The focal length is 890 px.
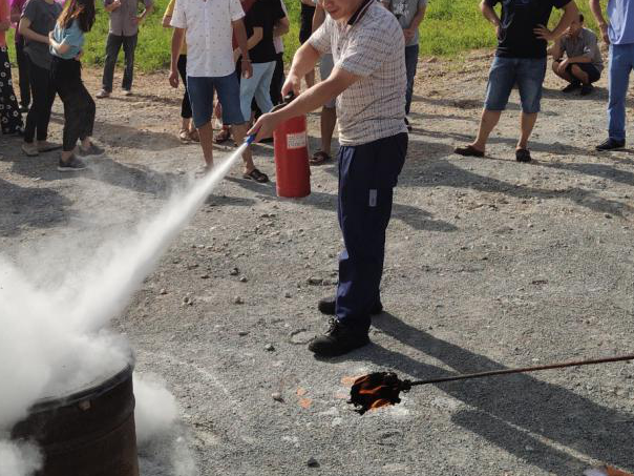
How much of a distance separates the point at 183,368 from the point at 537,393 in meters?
1.82

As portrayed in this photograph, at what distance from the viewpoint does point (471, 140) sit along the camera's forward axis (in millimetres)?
9915

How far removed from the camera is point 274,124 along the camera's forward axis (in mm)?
4723

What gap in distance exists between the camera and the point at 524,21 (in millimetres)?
8207

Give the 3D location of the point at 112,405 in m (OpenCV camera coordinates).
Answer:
(-0.74, 0.60, 3.18)

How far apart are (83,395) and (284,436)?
1.28 metres

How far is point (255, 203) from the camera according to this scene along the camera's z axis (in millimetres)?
7606

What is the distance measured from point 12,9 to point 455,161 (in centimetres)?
738

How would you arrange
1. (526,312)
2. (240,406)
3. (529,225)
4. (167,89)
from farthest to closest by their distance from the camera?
(167,89) → (529,225) → (526,312) → (240,406)

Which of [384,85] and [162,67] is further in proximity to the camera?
[162,67]

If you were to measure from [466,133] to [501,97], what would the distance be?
1.64 metres

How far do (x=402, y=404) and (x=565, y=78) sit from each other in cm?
899

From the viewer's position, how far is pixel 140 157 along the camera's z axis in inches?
374

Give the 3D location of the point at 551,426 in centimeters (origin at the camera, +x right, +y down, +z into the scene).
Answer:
(106, 85, 418)

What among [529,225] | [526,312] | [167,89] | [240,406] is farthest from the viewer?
[167,89]

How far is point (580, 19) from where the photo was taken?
10.4 meters

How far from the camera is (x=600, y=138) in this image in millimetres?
9774

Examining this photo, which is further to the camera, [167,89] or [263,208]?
[167,89]

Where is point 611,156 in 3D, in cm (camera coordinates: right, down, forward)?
(289, -81, 900)

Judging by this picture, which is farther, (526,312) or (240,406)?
(526,312)

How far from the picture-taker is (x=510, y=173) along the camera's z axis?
332 inches

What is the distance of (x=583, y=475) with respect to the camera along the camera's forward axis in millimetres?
3661

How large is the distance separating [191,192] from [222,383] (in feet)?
10.4
